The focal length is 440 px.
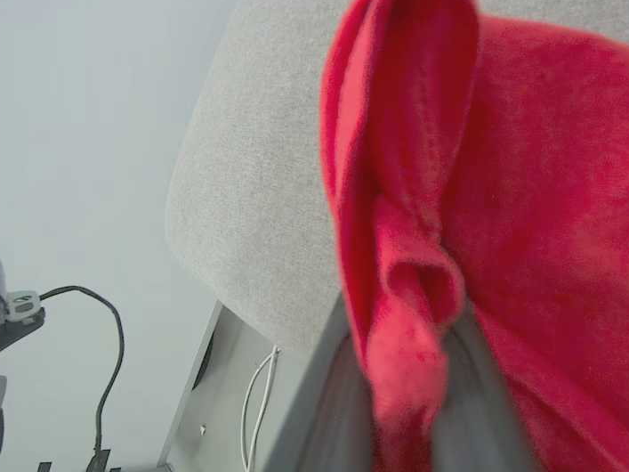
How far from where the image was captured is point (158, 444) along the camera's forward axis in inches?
49.75

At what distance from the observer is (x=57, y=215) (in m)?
0.979

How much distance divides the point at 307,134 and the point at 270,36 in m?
0.176

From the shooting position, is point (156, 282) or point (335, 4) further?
point (156, 282)

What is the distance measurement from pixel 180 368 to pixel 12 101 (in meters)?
0.703

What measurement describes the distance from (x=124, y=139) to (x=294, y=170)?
0.758 m

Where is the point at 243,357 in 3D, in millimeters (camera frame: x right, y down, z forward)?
(-168, 296, 1136)

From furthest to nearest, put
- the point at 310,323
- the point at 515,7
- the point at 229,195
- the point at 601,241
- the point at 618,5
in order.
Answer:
the point at 229,195, the point at 310,323, the point at 515,7, the point at 618,5, the point at 601,241

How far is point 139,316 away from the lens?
3.680 ft

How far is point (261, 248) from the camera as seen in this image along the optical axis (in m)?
0.352

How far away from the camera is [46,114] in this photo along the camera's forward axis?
2.978 feet

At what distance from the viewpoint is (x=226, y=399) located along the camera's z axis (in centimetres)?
115.5

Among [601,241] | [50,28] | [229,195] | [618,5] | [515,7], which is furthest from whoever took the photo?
[50,28]

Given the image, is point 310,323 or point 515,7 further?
point 310,323

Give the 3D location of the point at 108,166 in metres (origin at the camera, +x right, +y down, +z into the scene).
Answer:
(-0.418, -0.147, 0.981)

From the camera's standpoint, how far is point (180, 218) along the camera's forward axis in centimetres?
52.4

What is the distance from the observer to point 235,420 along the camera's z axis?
110.1cm

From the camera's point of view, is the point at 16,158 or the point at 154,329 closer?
the point at 16,158

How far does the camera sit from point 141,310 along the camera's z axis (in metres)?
1.117

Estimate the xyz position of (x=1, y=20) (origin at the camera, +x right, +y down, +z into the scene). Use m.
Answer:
(-0.544, -0.377, 0.828)

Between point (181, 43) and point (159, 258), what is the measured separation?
1.561ft

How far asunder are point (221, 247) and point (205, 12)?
0.728 meters

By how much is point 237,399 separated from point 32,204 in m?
0.606
